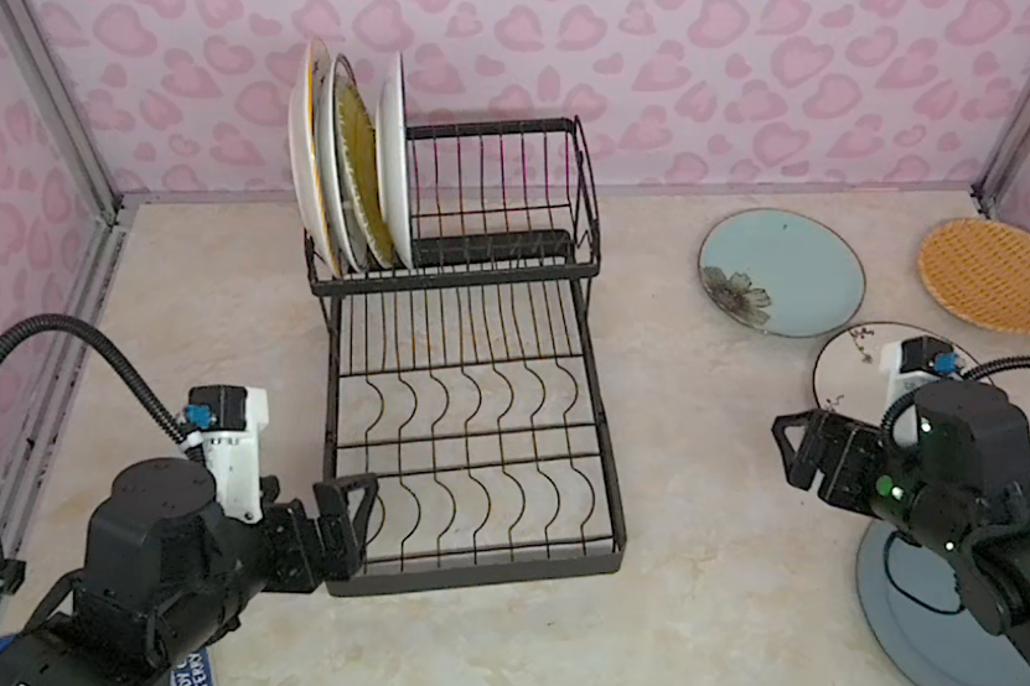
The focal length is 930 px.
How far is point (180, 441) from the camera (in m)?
0.588
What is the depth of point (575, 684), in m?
0.840
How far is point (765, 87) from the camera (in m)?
1.145
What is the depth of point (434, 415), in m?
0.993
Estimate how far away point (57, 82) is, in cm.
109.9
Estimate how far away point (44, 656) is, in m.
0.489
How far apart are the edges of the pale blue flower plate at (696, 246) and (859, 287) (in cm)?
20.1
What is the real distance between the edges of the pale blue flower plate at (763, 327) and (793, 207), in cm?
19.0
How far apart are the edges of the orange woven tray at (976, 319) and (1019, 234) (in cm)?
14.5
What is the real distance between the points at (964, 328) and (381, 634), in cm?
73.3
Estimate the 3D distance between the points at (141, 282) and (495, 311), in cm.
44.9
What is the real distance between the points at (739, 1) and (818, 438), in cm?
55.5
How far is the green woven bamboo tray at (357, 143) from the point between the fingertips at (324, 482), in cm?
27.8
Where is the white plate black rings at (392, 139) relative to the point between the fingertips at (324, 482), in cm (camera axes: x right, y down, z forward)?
4.5, -27.5, 6.5
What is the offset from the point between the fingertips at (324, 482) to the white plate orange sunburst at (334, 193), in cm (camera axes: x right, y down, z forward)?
0.0, -22.7, 4.2
